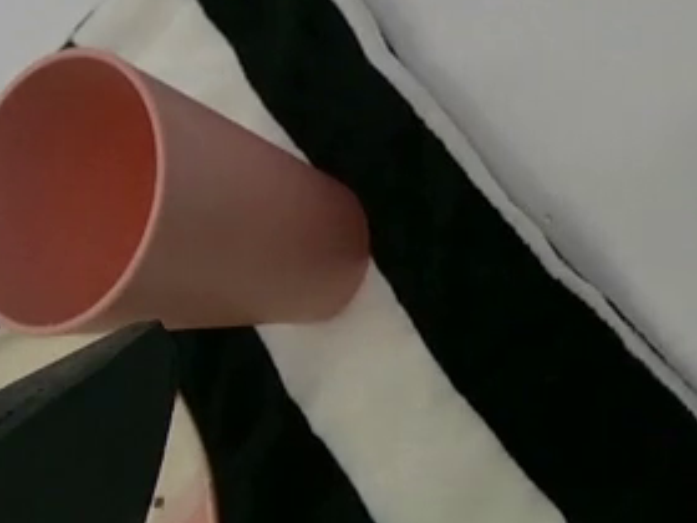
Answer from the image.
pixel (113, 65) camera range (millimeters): 293
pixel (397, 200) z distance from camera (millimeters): 378
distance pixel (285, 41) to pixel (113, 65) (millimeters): 138
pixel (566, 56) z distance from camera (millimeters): 360
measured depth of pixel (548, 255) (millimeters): 339
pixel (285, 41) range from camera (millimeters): 420
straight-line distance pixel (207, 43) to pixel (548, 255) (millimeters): 196
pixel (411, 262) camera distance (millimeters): 373
